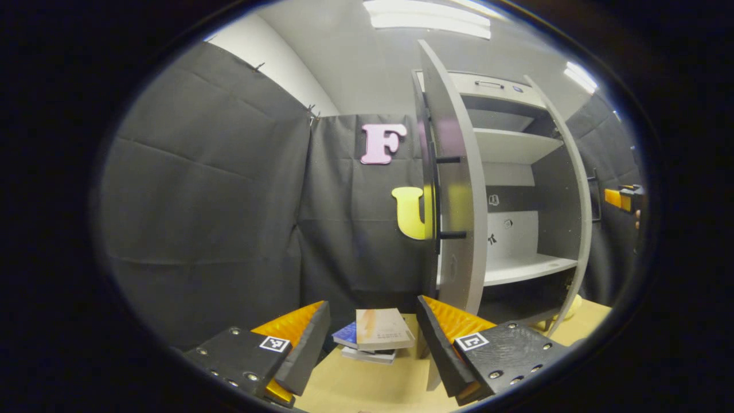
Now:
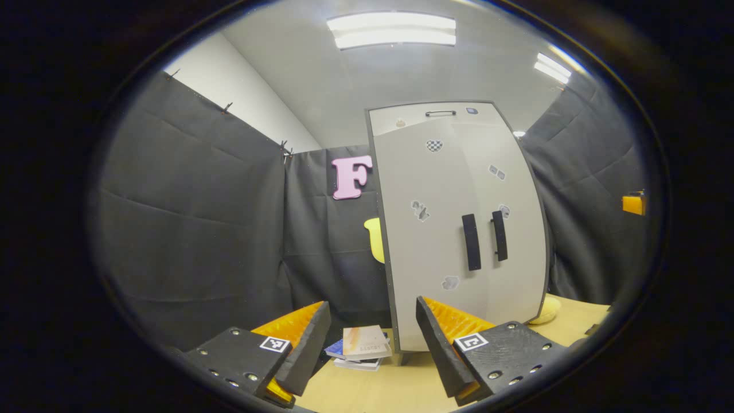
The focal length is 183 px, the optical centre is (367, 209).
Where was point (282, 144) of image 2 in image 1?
[309, 108]
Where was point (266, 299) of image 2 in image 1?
[273, 266]
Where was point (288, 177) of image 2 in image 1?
[313, 138]
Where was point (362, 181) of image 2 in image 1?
[393, 148]
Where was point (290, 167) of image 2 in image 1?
[316, 129]
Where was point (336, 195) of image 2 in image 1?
[364, 159]
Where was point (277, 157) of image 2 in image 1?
[303, 118]
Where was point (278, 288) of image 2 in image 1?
[287, 256]
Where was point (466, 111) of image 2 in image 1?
[513, 88]
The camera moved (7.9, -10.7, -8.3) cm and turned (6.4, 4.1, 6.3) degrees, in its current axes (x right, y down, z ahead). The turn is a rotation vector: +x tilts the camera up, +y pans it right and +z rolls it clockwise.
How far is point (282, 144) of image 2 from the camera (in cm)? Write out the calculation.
Match in image 1: (309, 108)
Lens distortion: too large to triangulate
Estimated depth: about 133.1 cm
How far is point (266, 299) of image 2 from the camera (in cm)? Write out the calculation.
Match in image 1: (273, 266)
Lens distortion: too large to triangulate
Estimated depth: about 79.4 cm
